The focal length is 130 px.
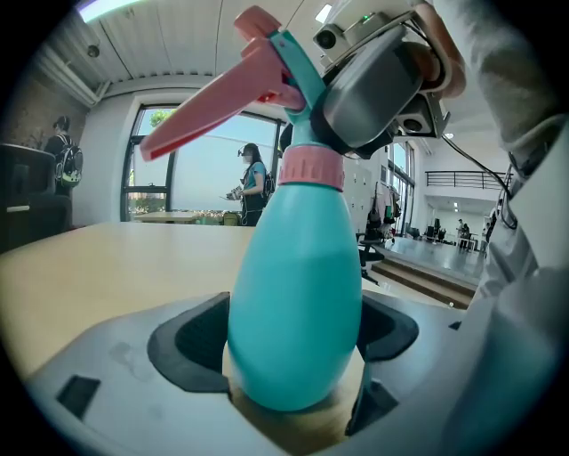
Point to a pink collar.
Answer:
[312, 167]

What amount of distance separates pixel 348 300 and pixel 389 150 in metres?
5.618

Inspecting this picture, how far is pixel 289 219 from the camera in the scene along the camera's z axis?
0.071m

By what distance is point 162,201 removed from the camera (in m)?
1.702

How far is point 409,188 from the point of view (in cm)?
457.0

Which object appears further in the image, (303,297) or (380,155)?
(380,155)

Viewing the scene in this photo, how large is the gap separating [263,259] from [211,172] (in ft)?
7.860

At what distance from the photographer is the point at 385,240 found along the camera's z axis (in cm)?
309.1

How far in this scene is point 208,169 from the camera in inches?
75.13

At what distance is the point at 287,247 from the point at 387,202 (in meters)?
3.503

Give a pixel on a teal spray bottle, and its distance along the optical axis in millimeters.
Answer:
(293, 304), 64 millimeters

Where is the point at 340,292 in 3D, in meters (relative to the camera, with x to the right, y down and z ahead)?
(0.030, 0.036, 0.066)

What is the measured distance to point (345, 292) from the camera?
6.7 cm

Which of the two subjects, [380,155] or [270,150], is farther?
[380,155]

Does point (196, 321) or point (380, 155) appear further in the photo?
point (380, 155)

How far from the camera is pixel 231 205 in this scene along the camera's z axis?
84.59 inches

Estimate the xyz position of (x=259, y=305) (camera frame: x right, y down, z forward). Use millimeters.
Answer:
(-15, 43, 67)

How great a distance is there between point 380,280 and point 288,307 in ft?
7.672

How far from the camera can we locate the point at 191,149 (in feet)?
5.688

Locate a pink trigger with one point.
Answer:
(221, 106)
